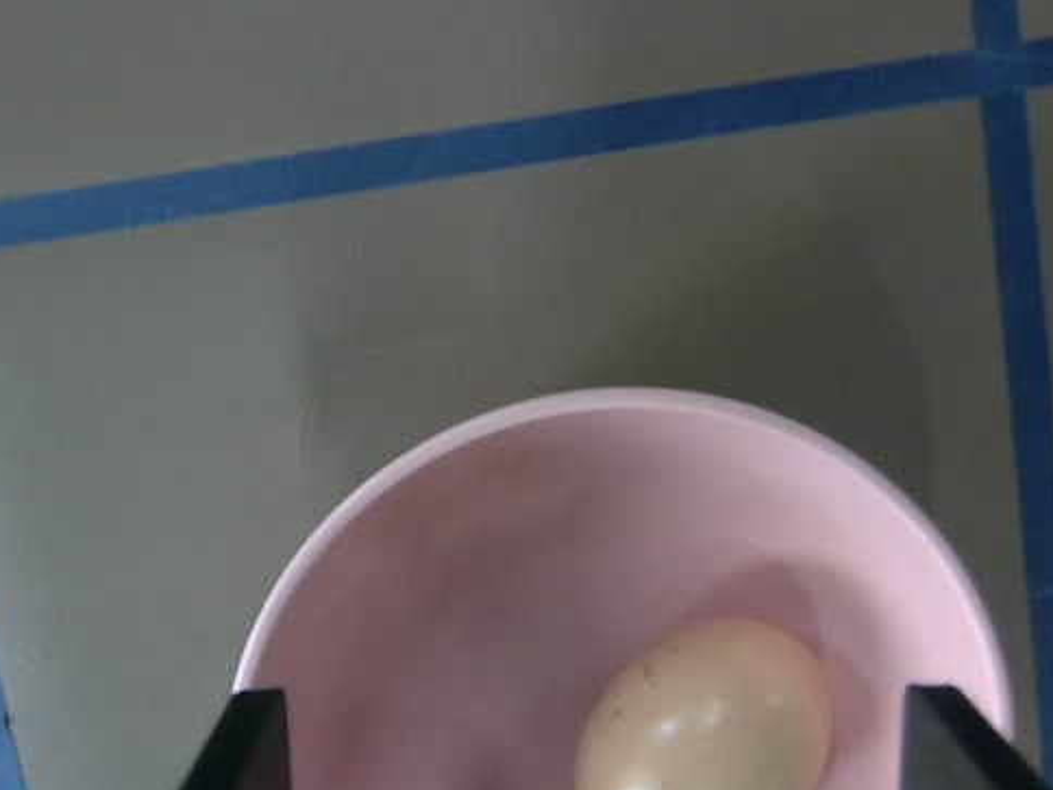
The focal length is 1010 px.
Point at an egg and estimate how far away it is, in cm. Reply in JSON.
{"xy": [705, 738], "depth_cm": 19.1}
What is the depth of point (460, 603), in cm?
20.8
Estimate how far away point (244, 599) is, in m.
0.219
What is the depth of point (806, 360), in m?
0.217
